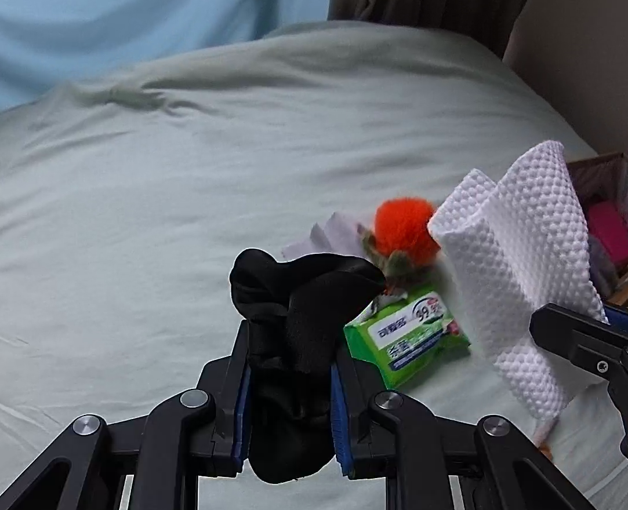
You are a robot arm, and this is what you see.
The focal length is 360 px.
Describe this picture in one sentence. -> A black gripper holds a crumpled black piece of fabric above a pale sheet, near a green packet, a fluffy orange ball and a white textured cloth by a second gripper, with an open box at the right edge.
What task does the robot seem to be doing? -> It seems to be picking up and sorting cloth items and other small things from a bed.
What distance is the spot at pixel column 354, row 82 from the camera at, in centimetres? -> 52 cm.
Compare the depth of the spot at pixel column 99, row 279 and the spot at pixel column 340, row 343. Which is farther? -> The spot at pixel column 99, row 279.
